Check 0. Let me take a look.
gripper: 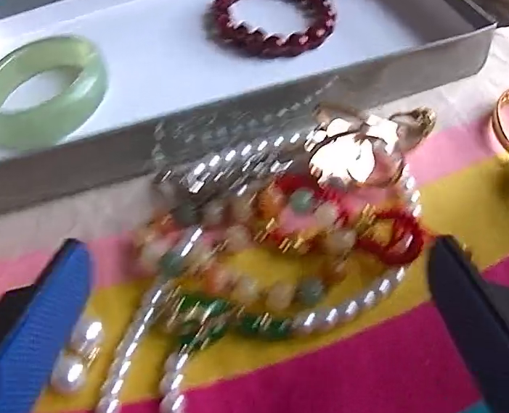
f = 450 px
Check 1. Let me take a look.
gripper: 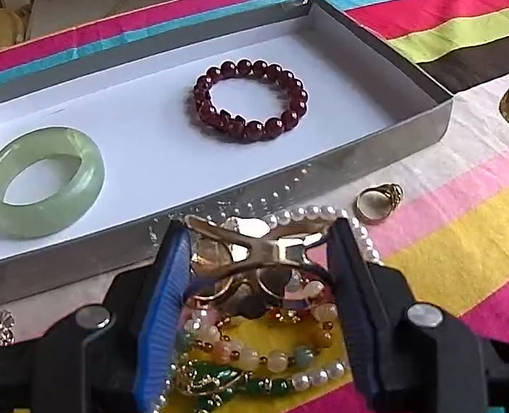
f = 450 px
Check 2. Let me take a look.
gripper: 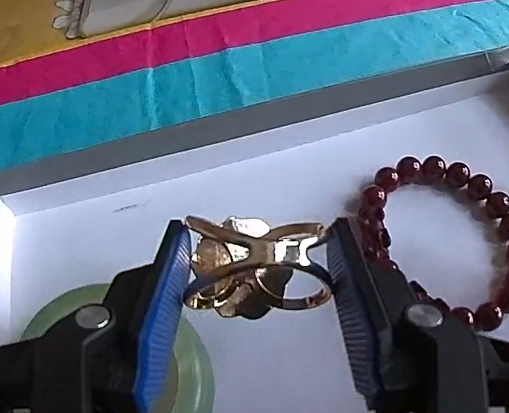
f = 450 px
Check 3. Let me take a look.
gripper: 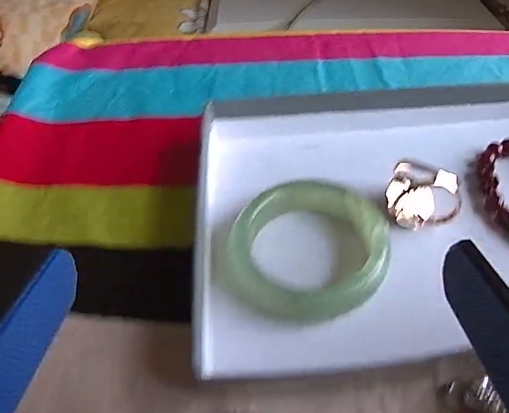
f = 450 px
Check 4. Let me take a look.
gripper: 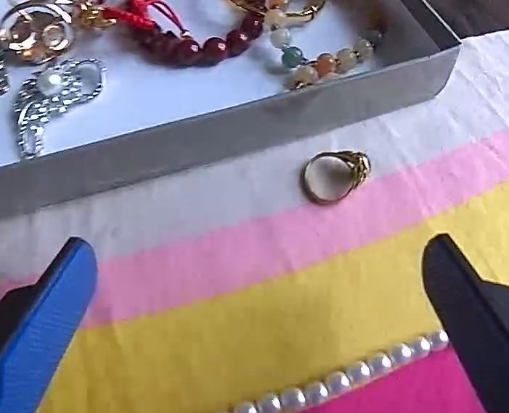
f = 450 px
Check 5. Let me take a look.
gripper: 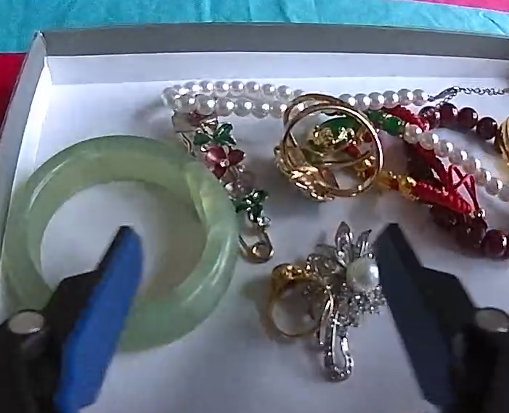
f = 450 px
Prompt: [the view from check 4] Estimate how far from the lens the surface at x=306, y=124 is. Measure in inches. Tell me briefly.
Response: Looks like 7in.

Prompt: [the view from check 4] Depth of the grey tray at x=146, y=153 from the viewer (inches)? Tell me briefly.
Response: Close to 6in.

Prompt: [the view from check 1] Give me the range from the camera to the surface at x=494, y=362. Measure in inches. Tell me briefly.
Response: 3in or so.

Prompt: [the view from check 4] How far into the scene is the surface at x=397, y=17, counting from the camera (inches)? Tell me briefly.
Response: I'd estimate 8in.

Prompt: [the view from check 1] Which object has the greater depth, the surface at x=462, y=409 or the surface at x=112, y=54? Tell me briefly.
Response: The more distant is the surface at x=112, y=54.

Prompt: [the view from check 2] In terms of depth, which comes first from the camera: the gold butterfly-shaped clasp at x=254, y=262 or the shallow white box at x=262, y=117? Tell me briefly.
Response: The gold butterfly-shaped clasp is closer.

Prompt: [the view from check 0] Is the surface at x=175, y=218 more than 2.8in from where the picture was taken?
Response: yes

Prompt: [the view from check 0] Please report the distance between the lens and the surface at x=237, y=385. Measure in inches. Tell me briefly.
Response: Around 6in.

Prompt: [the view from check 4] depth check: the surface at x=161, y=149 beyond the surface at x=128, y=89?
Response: no

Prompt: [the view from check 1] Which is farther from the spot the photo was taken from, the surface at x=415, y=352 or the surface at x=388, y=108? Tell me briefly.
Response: The surface at x=388, y=108 is further away.

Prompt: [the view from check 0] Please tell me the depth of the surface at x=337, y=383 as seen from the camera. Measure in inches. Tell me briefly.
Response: I'd estimate 5in.

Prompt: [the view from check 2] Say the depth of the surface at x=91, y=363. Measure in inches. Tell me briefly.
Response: The depth is 3in.

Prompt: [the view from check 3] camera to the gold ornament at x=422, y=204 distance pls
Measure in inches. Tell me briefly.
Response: About 9in from the camera.

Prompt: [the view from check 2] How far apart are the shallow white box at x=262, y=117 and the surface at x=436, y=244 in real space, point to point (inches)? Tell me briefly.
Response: I'd say 4in.

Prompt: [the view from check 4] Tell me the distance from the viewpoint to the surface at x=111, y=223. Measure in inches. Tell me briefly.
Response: Maybe 6in.

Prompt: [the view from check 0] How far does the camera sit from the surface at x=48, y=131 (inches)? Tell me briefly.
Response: About 8in.

